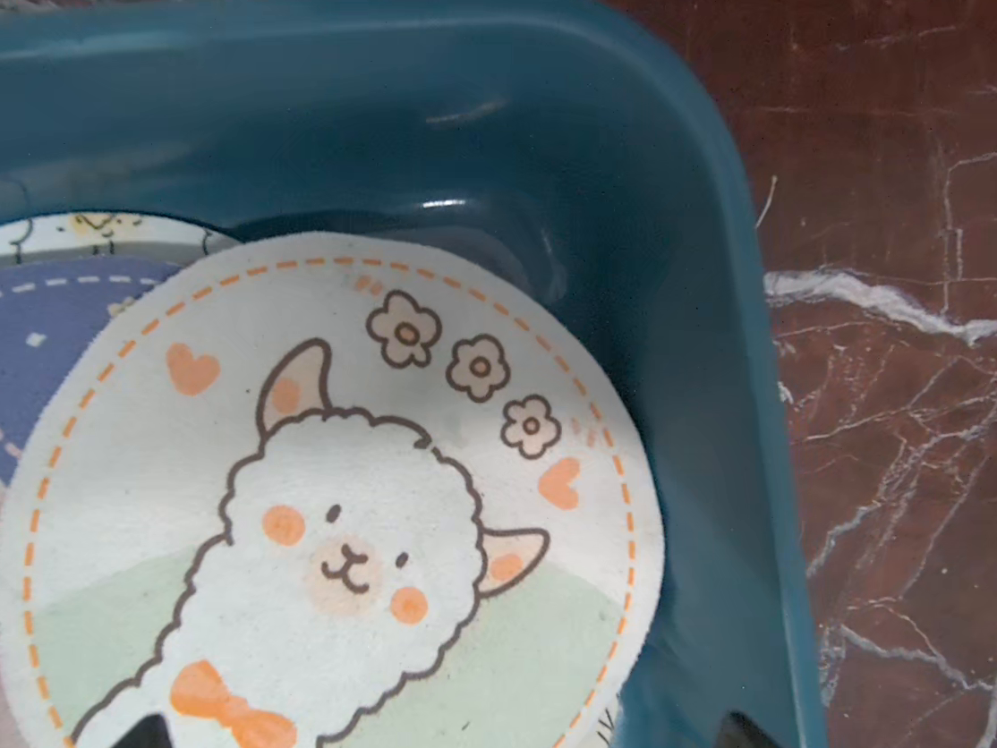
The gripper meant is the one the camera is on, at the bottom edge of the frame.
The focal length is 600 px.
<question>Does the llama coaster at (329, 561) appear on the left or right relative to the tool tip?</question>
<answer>left</answer>
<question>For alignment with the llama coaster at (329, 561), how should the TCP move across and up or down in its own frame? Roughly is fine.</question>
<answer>left: 0.03 m, then down: 0.02 m</answer>
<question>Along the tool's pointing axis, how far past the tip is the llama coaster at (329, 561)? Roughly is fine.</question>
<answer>~0.06 m</answer>
